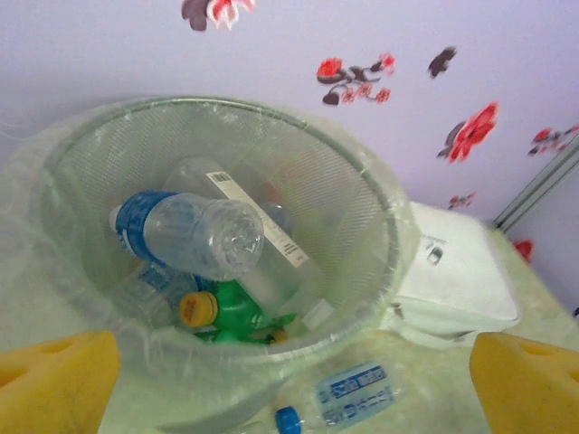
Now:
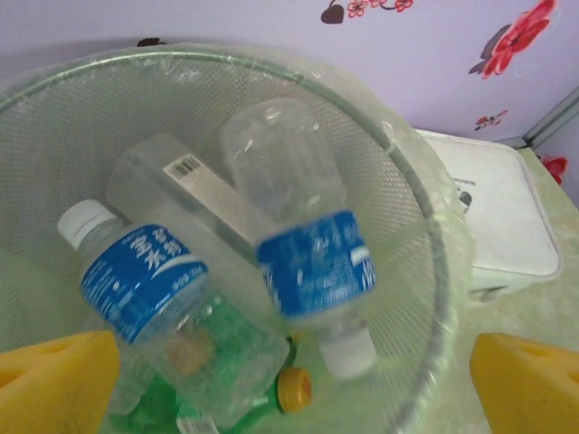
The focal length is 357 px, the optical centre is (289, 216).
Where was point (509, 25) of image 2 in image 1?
[464, 122]
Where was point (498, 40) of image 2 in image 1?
[457, 132]
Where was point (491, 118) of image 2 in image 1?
[462, 199]
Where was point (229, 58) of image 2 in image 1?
[258, 108]
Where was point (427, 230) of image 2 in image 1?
[385, 217]
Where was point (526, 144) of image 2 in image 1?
[497, 226]
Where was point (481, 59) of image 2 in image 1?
[446, 145]
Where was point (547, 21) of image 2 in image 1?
[493, 123]
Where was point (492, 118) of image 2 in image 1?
[463, 199]
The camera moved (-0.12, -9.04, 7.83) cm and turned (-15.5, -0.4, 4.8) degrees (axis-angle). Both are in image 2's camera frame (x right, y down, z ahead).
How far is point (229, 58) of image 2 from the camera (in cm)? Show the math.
Match in image 1: (258, 108)
Lens distortion: small
Corrected for the turn = (258, 108) rotated by (15.5, 0.4, -4.8) degrees = (242, -6)
Parallax in y = -6 - 58 = -64 px
Pixels from centre = -6 - 216 = -222 px
Depth = (focal length × move down - pixels from centre × move ahead) / parallax = (357 × (-9.04) - (-222) × 7.83) / (-64) = (-3227.28 - (-1738.26)) / (-64) = -1489.02 / (-64) = 23.3 cm
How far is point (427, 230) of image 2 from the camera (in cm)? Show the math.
Match in image 1: (385, 217)
Lens distortion: small
Corrected for the turn = (385, 217) rotated by (15.5, 0.4, -4.8) degrees = (387, 109)
Parallax in y = 109 - 230 = -121 px
Pixels from centre = 109 - 216 = -107 px
Depth = (focal length × move down - pixels from centre × move ahead) / parallax = (357 × (-9.04) - (-107) × 7.83) / (-121) = (-3227.28 - (-837.81)) / (-121) = -2389.47 / (-121) = 19.7 cm
